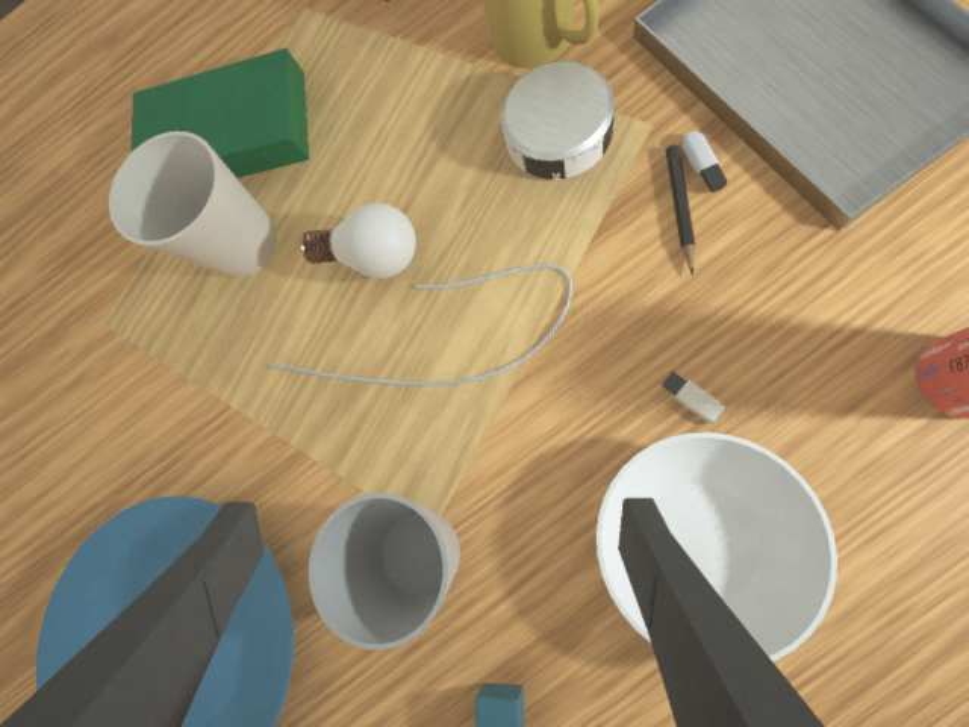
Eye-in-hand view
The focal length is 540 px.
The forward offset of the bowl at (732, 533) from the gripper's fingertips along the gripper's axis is 17.0 cm.
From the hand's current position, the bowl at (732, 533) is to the right.
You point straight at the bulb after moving 7.1 cm left and 2.8 cm up.
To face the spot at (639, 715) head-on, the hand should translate 10.9 cm right and 24.0 cm down.
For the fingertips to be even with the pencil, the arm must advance 29.6 cm.
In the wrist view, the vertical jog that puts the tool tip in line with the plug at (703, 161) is 8.2 cm up.
